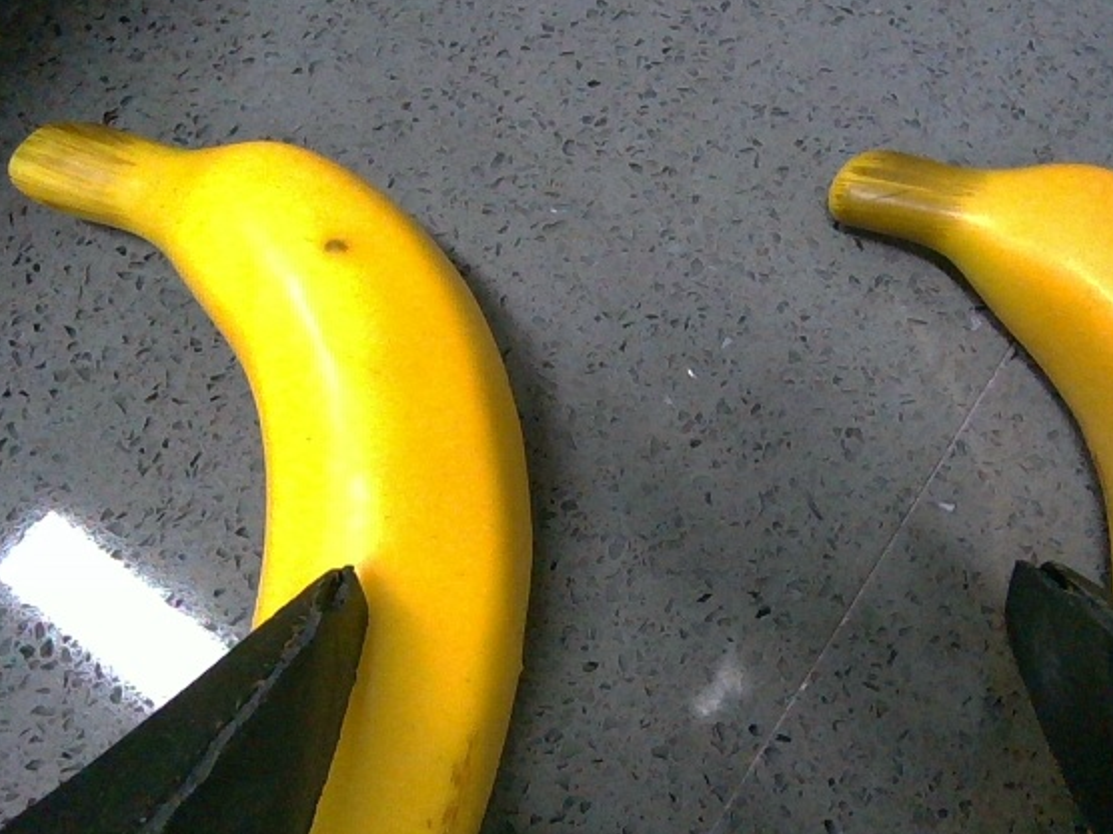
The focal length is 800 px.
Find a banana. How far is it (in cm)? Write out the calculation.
Location: (357, 331)
Edges: (206, 148), (484, 812)
Span in the image = √((484 - 206)² + (812 - 148)²) = 720 px
True span ≈ 11.7 cm
Distance from the camera = focal length · true span / span in the image = 800 · 11.7 / 720 = 13.0 cm
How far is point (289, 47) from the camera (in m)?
0.172
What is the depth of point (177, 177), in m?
0.133
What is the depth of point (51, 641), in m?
0.132
